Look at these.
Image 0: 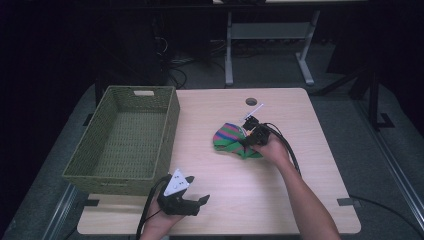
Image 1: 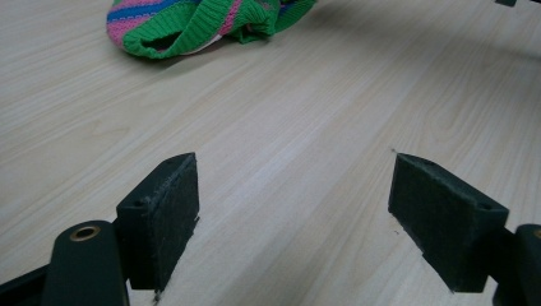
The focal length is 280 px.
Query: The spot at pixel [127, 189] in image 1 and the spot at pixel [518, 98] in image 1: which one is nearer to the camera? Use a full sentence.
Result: Of the spot at pixel [127, 189] in image 1 and the spot at pixel [518, 98] in image 1, the shallower in depth is the spot at pixel [127, 189] in image 1.
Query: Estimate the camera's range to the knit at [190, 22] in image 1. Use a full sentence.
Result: Along the camera's viewing axis, the knit at [190, 22] in image 1 is 0.215 m out.
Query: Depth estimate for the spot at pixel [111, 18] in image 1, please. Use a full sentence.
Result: The spot at pixel [111, 18] in image 1 has a depth from the camera of 0.232 m.
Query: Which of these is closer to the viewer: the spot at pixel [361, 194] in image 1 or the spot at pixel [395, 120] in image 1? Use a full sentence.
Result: Between the spot at pixel [361, 194] in image 1 and the spot at pixel [395, 120] in image 1, the one closer to the camera is the spot at pixel [361, 194] in image 1.
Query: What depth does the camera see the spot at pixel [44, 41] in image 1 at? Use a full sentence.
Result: The spot at pixel [44, 41] in image 1 is at a depth of 0.247 m.
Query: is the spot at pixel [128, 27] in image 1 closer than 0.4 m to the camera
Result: Yes
